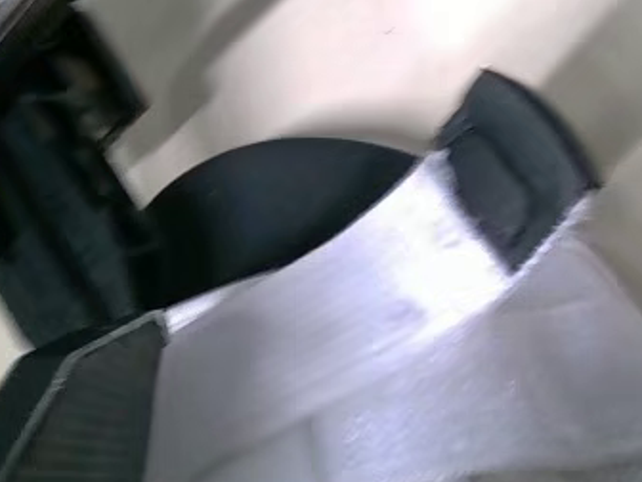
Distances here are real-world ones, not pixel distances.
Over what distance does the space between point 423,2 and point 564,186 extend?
7.6 cm

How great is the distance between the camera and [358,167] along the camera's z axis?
0.149 metres

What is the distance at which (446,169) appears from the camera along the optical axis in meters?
0.106

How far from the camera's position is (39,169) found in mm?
143

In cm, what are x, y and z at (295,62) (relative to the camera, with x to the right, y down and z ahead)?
(-0.6, -4.1, 17.0)

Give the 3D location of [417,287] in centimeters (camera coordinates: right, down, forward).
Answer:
(1.4, 0.7, 10.4)

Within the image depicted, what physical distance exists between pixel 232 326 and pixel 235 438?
0.060 feet

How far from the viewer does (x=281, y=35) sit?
0.566ft

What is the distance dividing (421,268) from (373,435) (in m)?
0.024

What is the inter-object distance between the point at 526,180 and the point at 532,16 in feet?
0.190

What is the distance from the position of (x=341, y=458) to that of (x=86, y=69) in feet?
0.329

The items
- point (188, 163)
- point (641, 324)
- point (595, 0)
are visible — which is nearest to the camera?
point (641, 324)

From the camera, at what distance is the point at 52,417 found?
2.79 inches

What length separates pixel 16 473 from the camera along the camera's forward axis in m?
0.065

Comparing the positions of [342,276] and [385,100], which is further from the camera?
[385,100]

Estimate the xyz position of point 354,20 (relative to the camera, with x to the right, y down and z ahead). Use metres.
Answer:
(0.007, -0.049, 0.164)

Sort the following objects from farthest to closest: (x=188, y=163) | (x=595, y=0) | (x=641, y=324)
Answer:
(x=188, y=163)
(x=595, y=0)
(x=641, y=324)

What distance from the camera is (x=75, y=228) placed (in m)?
0.144

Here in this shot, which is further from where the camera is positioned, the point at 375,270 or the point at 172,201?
the point at 172,201

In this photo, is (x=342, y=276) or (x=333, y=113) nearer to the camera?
(x=342, y=276)

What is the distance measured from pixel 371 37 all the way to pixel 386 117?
1.9cm

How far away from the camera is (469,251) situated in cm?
10.2

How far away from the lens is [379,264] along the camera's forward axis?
0.354ft
